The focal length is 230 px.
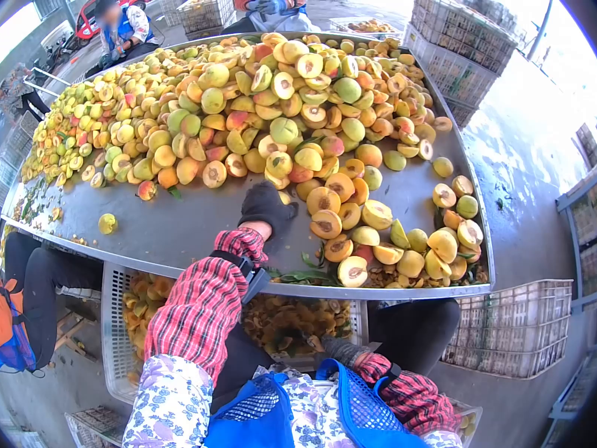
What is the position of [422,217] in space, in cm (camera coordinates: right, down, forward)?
(31.2, -1.6, 51.8)

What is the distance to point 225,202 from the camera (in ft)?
1.737

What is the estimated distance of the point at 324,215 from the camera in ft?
1.497

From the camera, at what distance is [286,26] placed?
3.083 ft

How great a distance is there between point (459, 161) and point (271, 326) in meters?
0.746

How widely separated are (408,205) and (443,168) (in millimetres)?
172

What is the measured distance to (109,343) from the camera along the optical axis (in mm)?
486

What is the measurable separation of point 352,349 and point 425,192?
1.385 feet

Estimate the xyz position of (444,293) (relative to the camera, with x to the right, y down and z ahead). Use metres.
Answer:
(0.307, 0.145, 0.396)

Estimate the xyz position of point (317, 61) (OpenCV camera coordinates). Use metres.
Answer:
(0.049, -0.363, 0.421)

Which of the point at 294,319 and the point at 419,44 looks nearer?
the point at 294,319

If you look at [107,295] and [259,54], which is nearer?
[259,54]

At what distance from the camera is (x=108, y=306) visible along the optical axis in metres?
0.534

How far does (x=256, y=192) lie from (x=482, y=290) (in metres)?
0.564

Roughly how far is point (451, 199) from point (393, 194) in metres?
0.164

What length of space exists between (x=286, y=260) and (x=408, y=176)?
389 millimetres

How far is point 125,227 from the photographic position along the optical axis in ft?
1.615

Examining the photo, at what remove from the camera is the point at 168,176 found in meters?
0.515

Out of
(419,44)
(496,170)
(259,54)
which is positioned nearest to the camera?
(259,54)

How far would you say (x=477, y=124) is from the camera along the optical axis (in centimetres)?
127.4

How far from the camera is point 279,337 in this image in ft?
1.931

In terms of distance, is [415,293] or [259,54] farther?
[259,54]

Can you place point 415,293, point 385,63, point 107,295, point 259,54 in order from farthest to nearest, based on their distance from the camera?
point 385,63
point 107,295
point 259,54
point 415,293
